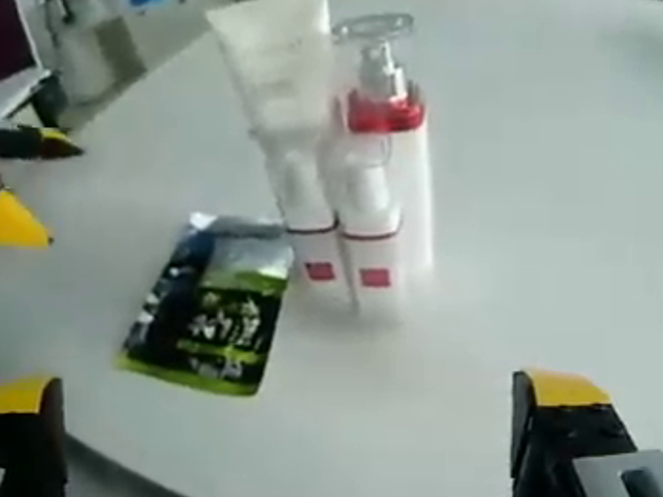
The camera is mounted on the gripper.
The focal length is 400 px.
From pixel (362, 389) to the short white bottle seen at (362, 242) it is 9 centimetres.
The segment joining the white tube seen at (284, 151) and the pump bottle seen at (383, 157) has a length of 5 centimetres.
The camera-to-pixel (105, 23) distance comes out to 257 centimetres.
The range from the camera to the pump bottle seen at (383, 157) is 17 centimetres.
